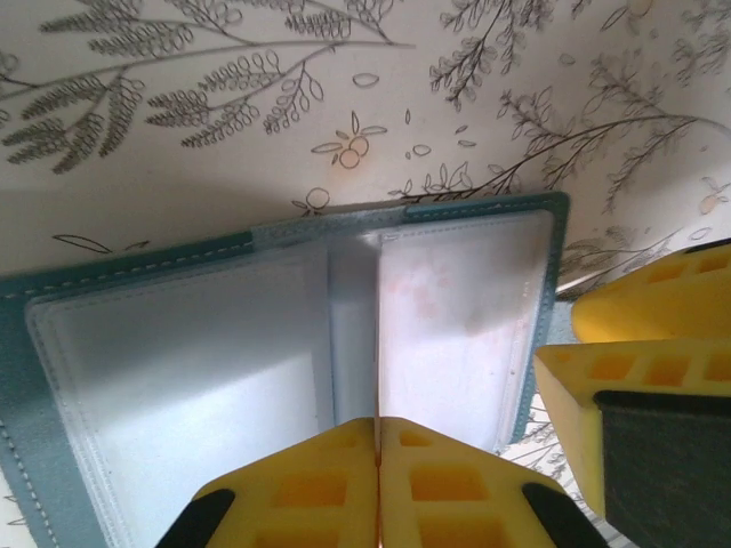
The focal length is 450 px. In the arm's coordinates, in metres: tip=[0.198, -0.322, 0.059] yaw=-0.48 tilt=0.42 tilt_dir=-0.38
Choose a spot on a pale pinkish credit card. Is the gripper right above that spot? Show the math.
Pale pinkish credit card: at (446, 331)
Where the gripper would land: (320, 345)
Gap right in the image: about 0.039 m
Gap up in the image: about -0.003 m
Image right, in the arm's axes = (cos(yaw), sin(yaw)) = (cos(-0.48), sin(-0.48)) = (0.887, -0.462)
Image up, in the arm's axes = (-sin(yaw), cos(yaw)) = (0.462, 0.887)
Move = gap right * image right + gap up * image up = 0.039 * (0.887, -0.462) + (-0.003) * (0.462, 0.887) = (0.033, -0.021) m
Goal = tip + move = (0.198, -0.322) + (0.033, -0.021) = (0.231, -0.343) m
Distance to move = sqrt(0.033^2 + (-0.021)^2) = 0.039 m
Lined up (within 0.02 m)? 0.039 >= 0.02, so no
